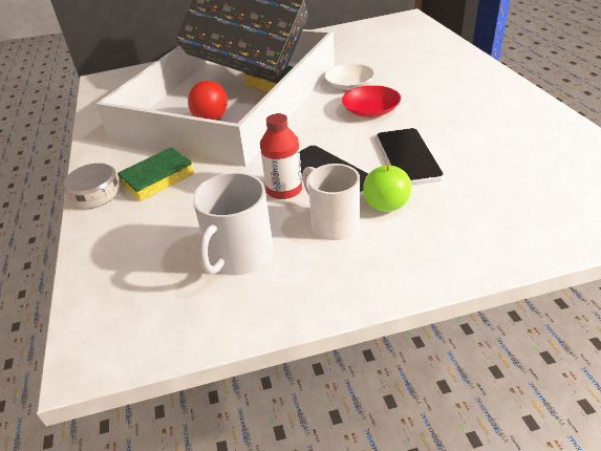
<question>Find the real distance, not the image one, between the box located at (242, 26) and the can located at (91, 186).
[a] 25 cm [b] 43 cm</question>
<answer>[b] 43 cm</answer>
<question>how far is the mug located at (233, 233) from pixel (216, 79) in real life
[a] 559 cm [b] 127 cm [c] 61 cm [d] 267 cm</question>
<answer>[c] 61 cm</answer>
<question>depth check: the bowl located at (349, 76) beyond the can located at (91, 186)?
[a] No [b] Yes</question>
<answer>[b] Yes</answer>
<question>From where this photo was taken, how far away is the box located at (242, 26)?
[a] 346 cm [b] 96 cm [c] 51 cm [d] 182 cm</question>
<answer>[b] 96 cm</answer>
